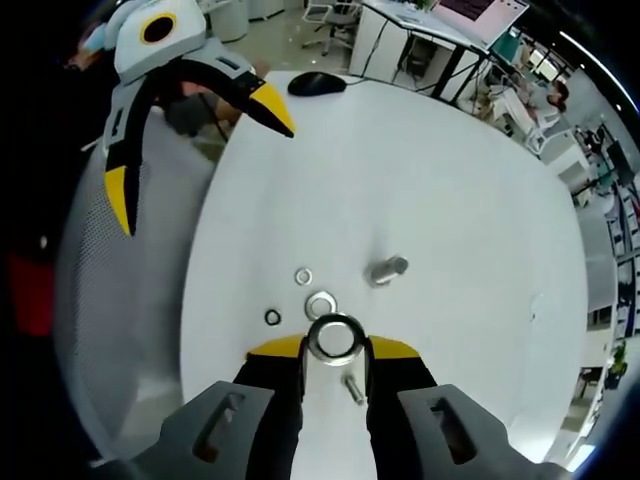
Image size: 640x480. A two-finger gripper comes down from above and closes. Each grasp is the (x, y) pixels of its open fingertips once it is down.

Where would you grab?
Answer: [[366, 289], [405, 255]]

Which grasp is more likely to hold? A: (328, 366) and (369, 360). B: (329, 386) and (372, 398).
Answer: B

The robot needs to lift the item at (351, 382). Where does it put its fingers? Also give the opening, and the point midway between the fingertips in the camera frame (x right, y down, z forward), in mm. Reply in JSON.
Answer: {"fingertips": [[336, 391], [368, 388]], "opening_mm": 34, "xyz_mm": [26, 153, 183]}

